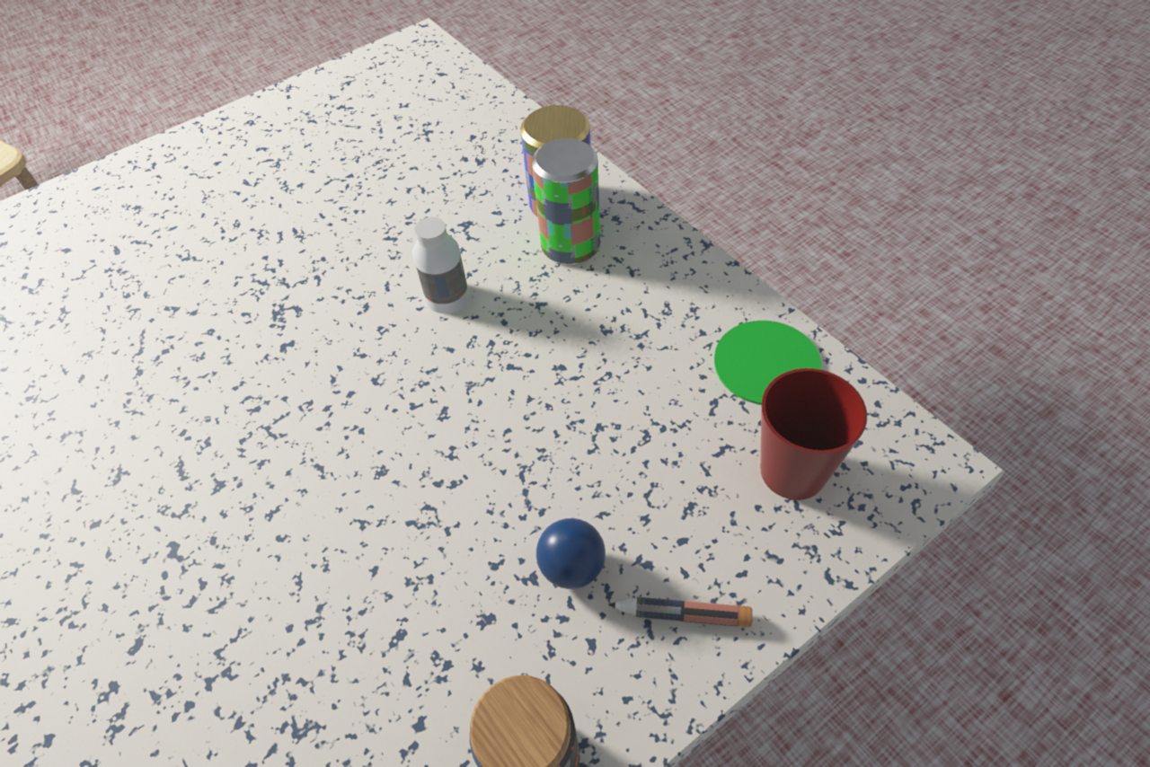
Q1. depth from camera for the marker near [687, 611]
A1. 25.5in

Q2. depth from camera for the cup near [809, 424]
A2. 28.5in

Q3. depth from camera for the can near [567, 200]
A3. 32.3in

Q4. depth from camera for pixel [517, 736]
A4. 20.5in

